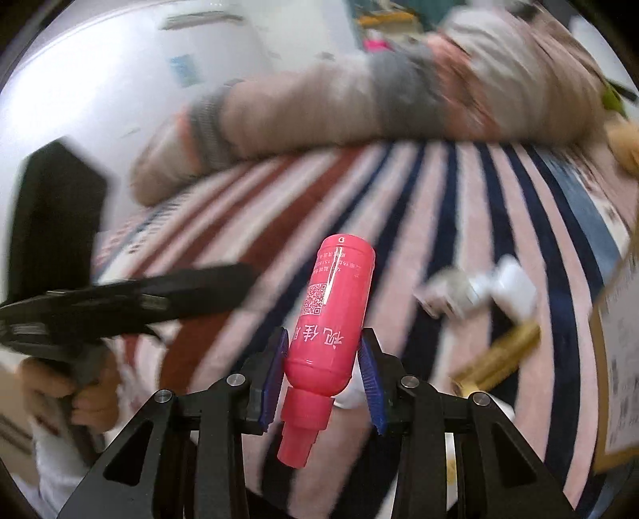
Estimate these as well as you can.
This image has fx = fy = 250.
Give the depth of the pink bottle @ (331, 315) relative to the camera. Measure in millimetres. It's 107mm away.
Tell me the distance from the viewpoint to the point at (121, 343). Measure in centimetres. Looks like 28.3cm.
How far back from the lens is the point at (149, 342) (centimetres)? Maybe 26.5cm.
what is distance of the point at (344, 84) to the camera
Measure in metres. Looks like 0.422m.
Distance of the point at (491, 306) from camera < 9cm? nope
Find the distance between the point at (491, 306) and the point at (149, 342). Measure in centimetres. Around 39.6cm, point to point.
